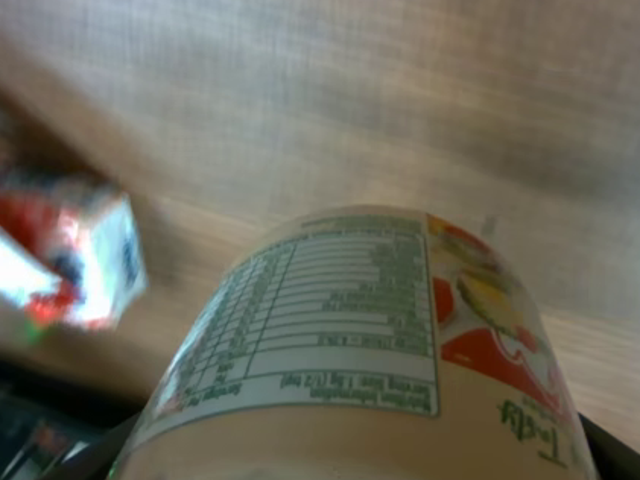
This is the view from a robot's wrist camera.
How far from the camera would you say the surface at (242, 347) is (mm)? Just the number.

71

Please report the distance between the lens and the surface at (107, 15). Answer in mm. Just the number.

131

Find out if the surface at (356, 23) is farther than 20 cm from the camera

nope

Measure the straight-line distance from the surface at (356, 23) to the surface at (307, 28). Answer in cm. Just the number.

1.2

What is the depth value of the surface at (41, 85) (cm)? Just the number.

15.7

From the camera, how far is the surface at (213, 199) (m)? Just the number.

0.172

